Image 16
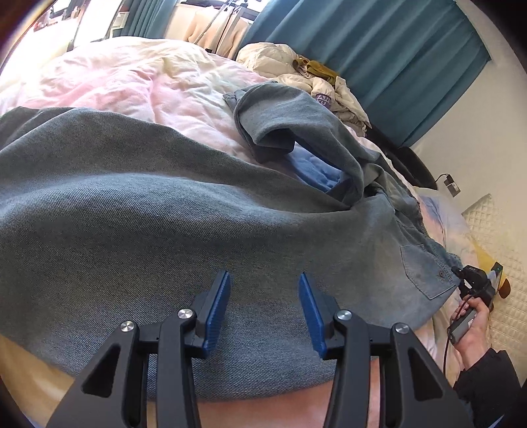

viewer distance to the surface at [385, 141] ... 146.2 centimeters.
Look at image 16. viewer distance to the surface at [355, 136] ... 55.4 centimeters.
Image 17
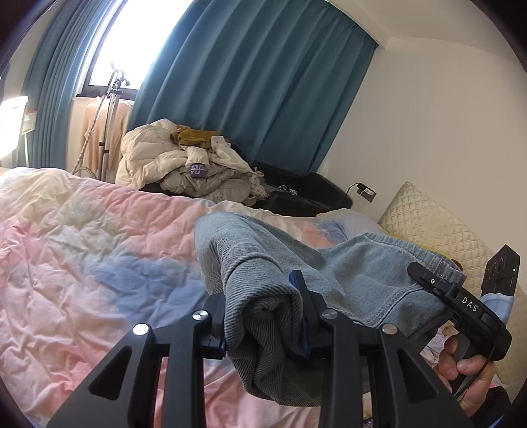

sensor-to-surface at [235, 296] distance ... 8.4 centimeters.
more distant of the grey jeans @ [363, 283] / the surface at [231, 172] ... The surface at [231, 172].
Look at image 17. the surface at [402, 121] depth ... 109.9 centimeters.
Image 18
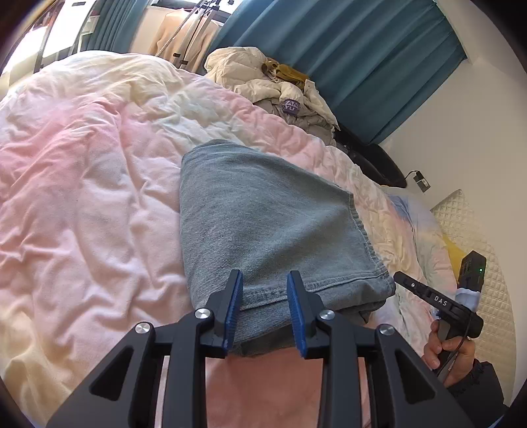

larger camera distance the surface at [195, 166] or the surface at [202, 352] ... The surface at [195, 166].
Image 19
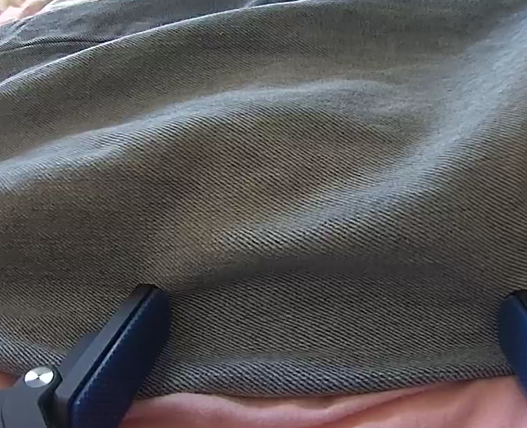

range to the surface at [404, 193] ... 9.8 centimeters.
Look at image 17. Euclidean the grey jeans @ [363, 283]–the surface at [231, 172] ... 107.3 centimeters.
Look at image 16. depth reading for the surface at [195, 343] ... 6.5 centimeters.
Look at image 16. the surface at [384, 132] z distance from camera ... 146.1 centimeters.
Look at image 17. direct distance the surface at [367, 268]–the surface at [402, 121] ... 153.4 centimeters.
